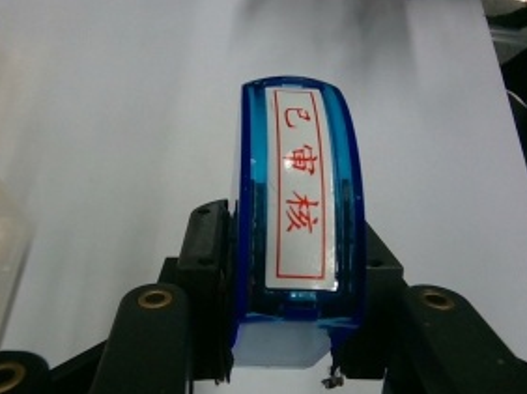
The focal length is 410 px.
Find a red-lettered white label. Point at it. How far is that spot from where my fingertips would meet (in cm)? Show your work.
Where the fingertips would meet: at (268, 249), depth ≈ 11.4 cm
Red-lettered white label: at (301, 198), depth ≈ 7.3 cm
Forward = object depth - fingertip depth = 7.3 - 11.4 = -4.1 cm
Right of the fingertips ≈ 0.3 cm
Down from the fingertips ≈ -1.2 cm
Total distance = √(forward² + right² + down²) = √((-4.1)² + 0.3² + (-1.2)²) = 4.3 cm
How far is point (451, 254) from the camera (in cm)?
22.2
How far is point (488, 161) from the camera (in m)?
0.249
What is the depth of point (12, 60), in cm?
26.8
